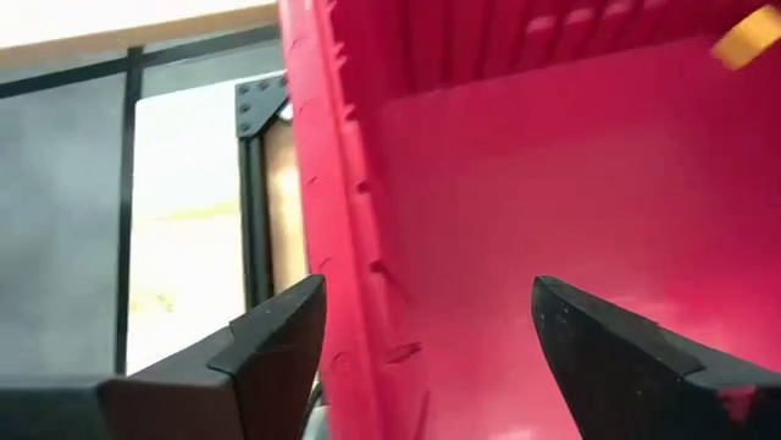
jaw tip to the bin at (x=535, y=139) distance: 27.3 centimetres
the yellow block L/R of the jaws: right
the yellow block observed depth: 33.9 centimetres
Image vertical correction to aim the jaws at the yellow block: up
